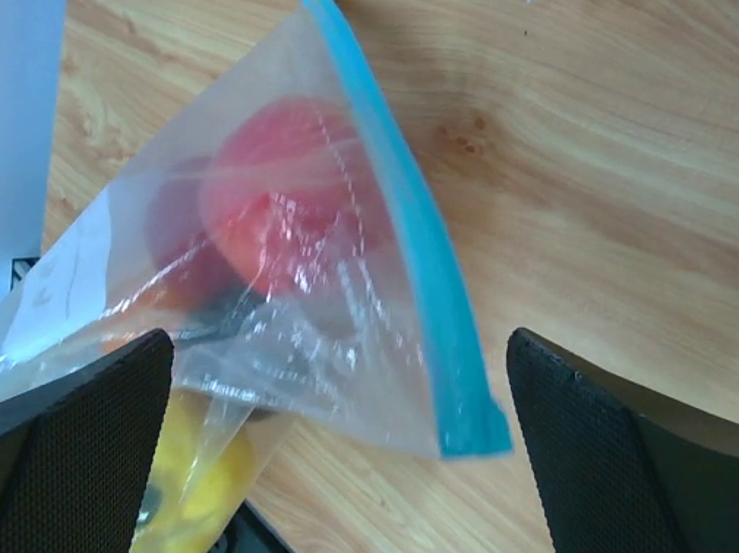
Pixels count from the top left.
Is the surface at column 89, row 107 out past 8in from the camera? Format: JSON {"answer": true}
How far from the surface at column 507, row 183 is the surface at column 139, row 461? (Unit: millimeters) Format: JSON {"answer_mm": 177}
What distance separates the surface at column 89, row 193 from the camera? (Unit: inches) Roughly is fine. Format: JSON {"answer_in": 19}
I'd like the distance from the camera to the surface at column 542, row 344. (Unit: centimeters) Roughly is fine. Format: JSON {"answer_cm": 14}
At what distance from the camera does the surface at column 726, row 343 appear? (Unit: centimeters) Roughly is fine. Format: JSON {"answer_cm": 20}
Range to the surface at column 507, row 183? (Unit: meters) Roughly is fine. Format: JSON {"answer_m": 0.24}
